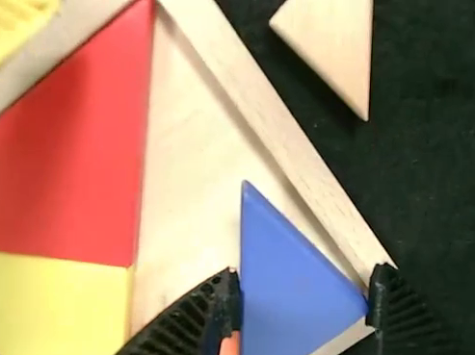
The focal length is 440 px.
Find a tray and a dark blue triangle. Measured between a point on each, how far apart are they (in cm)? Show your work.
Tray: at (292, 145), depth ≈ 12.4 cm
Dark blue triangle: at (279, 312), depth ≈ 12.3 cm
Gap in the image plane ≈ 4.7 cm
Depth gap = 12.4 − 12.3 = 0.1 cm
Total distance = √(gap in the image plane² + depth gap²) = √(4.7² + 0.1²) = 4.7 cm
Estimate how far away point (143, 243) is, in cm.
13.2
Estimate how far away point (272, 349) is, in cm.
12.6
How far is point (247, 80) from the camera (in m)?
0.117
